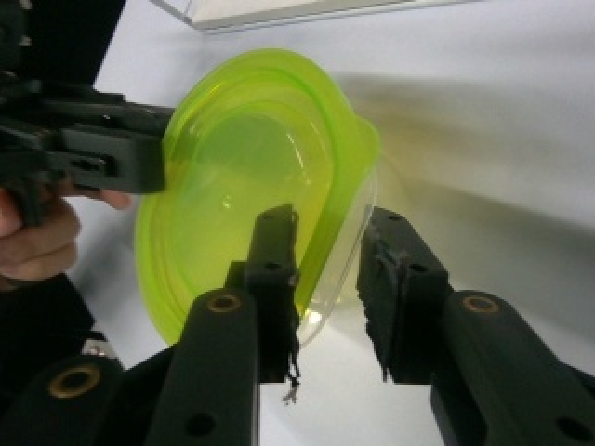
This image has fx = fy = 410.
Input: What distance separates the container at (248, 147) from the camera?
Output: 0.132 m
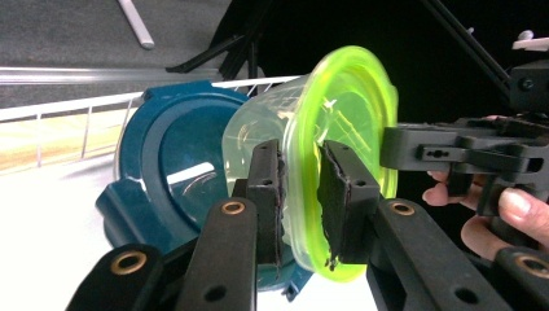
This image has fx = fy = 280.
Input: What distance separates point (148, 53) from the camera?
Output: 1.510 m
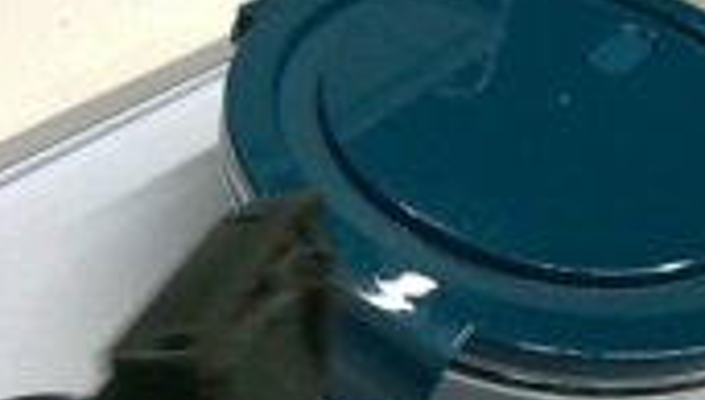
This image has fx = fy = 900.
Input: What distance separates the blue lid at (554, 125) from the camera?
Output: 0.200 m
